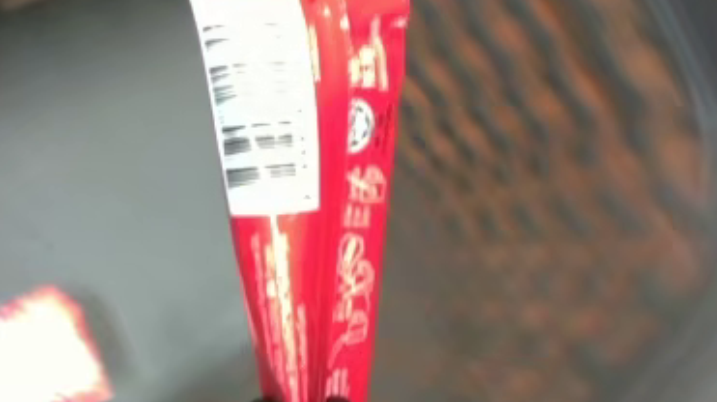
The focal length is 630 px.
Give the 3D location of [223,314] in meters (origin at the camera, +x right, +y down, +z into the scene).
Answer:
(-0.081, 0.067, 0.368)

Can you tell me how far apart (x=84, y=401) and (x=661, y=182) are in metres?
0.30

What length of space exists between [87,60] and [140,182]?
0.250 feet

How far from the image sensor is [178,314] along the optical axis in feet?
1.17

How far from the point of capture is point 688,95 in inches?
9.88

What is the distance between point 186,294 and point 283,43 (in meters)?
0.30

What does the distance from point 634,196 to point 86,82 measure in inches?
11.41

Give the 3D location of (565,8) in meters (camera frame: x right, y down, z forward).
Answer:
(0.085, -0.080, 0.270)

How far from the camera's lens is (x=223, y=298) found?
1.211 ft

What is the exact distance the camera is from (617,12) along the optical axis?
257mm

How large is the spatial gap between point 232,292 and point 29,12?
197mm

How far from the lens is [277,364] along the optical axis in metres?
0.08

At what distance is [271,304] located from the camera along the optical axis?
0.269 ft

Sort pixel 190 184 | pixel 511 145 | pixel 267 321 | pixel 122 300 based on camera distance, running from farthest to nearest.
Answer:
pixel 190 184 → pixel 122 300 → pixel 511 145 → pixel 267 321

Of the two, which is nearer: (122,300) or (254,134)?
(254,134)

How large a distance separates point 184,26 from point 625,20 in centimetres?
24.6

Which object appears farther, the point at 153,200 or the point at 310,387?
the point at 153,200

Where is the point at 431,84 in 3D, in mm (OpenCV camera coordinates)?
(38, -62, 339)

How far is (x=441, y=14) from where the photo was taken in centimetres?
31.3

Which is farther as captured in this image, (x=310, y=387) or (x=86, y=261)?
(x=86, y=261)

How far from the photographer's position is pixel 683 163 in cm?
25.9

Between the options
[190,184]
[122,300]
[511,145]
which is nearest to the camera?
[511,145]

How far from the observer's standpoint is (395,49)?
0.09 metres
